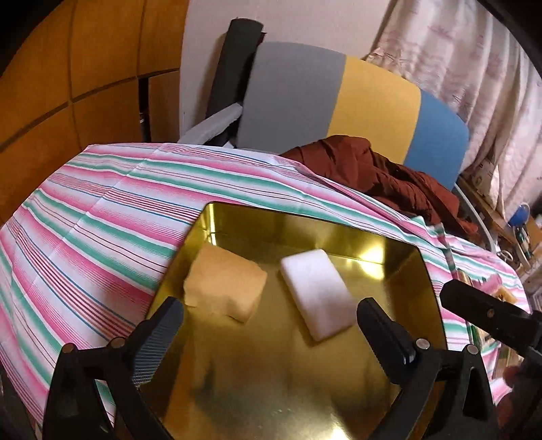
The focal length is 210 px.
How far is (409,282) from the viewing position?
8.78 inches

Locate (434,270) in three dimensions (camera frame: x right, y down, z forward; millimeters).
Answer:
(289, 59, 278)

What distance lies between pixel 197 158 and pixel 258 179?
13.7cm

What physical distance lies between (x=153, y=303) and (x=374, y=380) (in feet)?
0.730

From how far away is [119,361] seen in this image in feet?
0.169

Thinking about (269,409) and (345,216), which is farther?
(345,216)

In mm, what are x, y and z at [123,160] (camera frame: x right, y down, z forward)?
(-325, -171, 356)

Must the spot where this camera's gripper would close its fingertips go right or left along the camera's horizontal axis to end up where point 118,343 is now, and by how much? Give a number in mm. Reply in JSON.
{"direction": "left", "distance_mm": 62}

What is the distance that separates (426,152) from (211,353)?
106.9 centimetres

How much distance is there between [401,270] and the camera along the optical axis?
0.804 feet

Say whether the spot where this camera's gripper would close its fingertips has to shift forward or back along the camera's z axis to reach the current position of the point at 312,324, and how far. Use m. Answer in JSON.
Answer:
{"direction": "forward", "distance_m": 0.051}

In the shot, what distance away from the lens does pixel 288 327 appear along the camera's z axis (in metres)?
0.192

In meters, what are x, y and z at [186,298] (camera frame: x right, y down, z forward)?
(-0.078, 0.057, 0.179)

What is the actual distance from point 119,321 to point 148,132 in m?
1.025

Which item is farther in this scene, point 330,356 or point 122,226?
point 122,226

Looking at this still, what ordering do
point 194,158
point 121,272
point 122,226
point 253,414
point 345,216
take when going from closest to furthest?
point 253,414 < point 121,272 < point 122,226 < point 345,216 < point 194,158

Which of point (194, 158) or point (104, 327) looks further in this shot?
point (194, 158)

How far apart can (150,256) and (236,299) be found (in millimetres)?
127

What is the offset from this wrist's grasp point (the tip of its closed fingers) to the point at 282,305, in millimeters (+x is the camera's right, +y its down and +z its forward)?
(13, 36, 76)

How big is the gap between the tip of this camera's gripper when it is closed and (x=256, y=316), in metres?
0.079

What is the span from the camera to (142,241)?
0.233m

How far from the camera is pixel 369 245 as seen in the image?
0.241 metres

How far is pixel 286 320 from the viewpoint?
19.7 cm

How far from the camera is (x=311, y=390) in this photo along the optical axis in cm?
15.0

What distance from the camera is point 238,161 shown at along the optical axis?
383mm

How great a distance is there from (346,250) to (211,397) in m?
0.225

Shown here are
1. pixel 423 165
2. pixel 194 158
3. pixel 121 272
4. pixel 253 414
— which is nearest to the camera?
pixel 253 414
